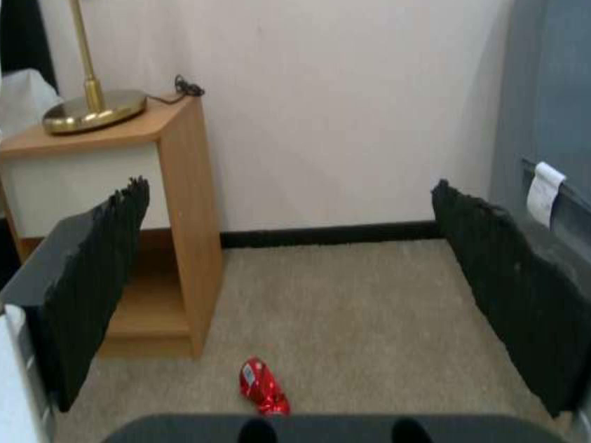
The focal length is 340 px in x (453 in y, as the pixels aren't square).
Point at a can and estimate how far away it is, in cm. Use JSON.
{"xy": [263, 387], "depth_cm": 70.7}
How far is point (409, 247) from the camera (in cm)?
107.2
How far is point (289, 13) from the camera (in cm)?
93.7
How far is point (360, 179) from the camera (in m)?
1.057
